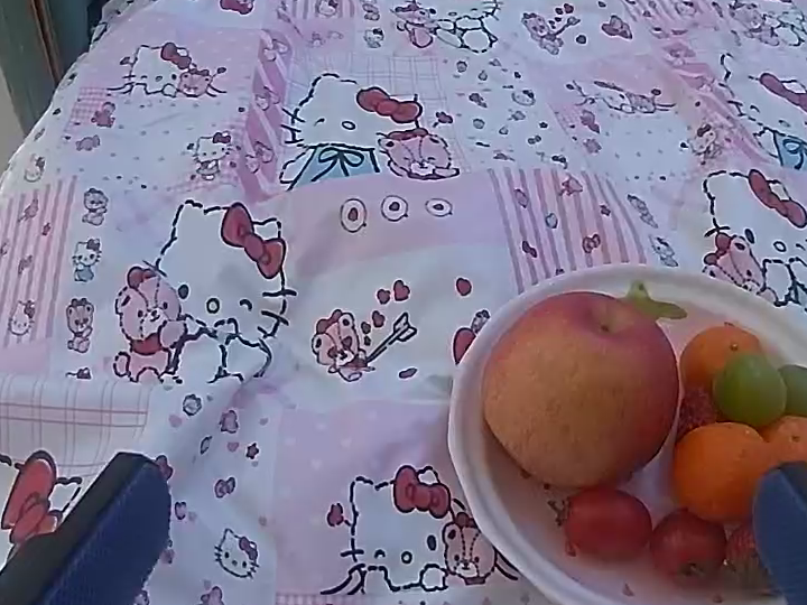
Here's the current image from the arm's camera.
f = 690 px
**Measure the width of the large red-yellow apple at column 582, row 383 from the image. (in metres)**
Approximately 0.079m

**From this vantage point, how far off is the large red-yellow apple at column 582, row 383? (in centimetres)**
Approximately 24.6cm

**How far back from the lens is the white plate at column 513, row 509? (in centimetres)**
Approximately 26.3cm

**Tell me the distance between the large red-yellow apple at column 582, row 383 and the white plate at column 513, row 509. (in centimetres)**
Approximately 6.1cm

